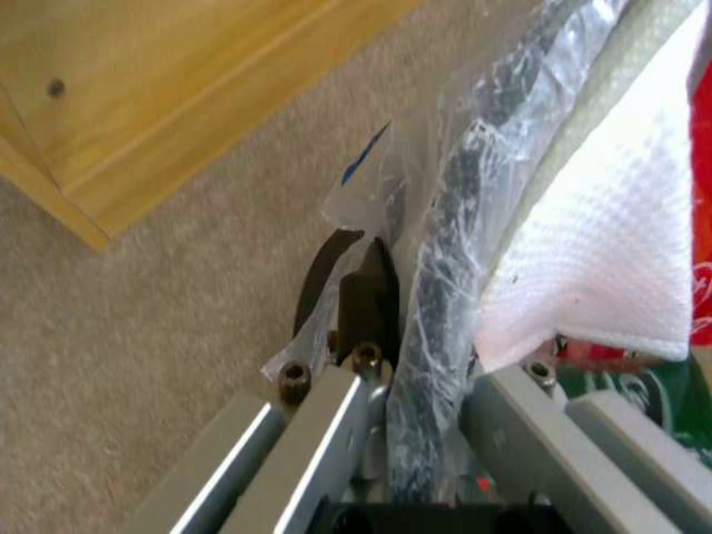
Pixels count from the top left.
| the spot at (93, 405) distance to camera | 329 millimeters |
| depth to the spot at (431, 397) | 92 millimeters |
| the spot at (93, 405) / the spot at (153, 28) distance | 264 millimeters |
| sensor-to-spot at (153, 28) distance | 329 millimeters |
